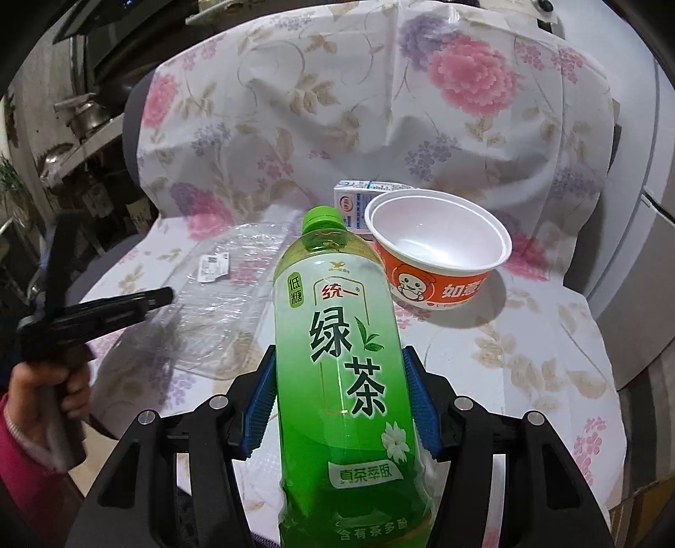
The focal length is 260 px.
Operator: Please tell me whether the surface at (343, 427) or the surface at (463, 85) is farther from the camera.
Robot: The surface at (463, 85)
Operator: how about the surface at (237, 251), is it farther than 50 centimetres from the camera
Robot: Nope
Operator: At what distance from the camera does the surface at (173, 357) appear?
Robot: 20.2 centimetres
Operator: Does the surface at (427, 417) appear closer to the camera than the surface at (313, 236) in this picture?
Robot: Yep
